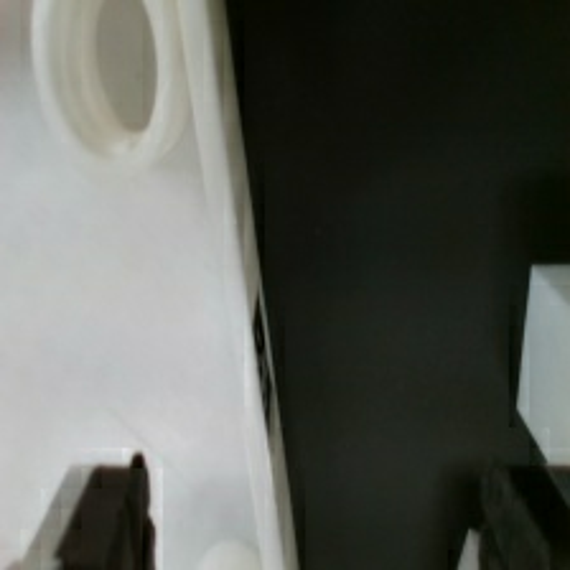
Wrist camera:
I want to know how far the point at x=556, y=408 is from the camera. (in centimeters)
12.5
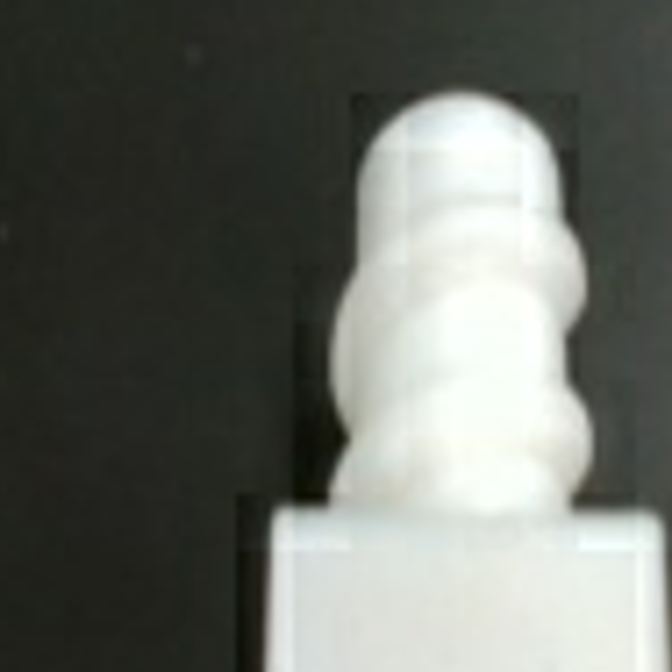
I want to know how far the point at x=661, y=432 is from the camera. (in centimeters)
12.0
